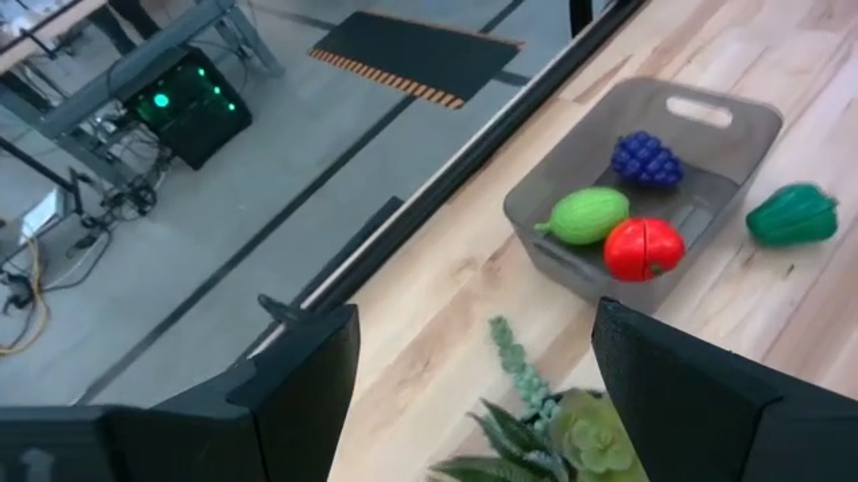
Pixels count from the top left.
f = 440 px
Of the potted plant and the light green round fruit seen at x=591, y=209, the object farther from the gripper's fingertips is the light green round fruit.
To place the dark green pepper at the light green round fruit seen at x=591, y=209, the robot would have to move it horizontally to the left in the image.
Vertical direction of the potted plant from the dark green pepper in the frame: down
